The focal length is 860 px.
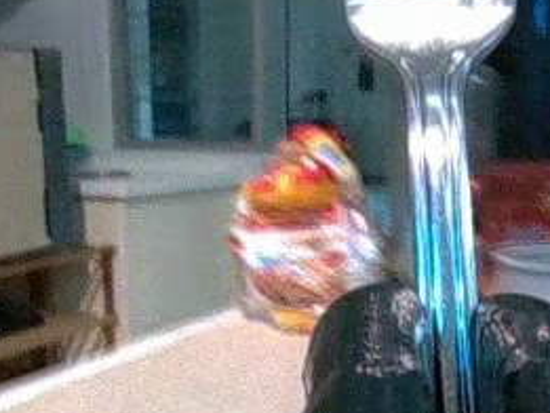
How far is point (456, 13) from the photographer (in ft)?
0.402

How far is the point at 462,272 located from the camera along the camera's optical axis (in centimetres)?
9.9

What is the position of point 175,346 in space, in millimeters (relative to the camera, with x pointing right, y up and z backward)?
(-63, -91, -561)

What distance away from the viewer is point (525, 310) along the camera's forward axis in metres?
0.084

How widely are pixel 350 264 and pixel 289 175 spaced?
7.5 centimetres

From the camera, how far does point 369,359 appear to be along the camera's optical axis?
2.96 inches

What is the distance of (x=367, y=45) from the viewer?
0.126 metres

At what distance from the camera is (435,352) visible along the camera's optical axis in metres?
0.089

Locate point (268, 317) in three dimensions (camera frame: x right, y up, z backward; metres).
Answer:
(-0.004, -0.078, -0.600)

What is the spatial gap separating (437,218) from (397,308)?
2.3 cm

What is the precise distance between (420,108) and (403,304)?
0.039 m

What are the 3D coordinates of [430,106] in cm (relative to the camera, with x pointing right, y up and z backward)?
(2.2, 1.4, -11.7)

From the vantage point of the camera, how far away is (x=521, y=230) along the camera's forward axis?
1.726ft

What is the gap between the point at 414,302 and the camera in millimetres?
89

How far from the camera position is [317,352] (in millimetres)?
84
